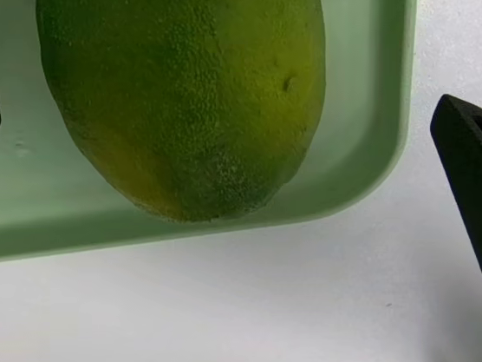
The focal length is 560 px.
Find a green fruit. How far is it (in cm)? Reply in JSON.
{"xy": [183, 47], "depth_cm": 10.0}
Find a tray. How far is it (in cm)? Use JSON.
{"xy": [145, 241], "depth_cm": 20.9}
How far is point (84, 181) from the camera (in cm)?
20.1
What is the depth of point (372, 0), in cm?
15.8
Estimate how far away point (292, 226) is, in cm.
21.7
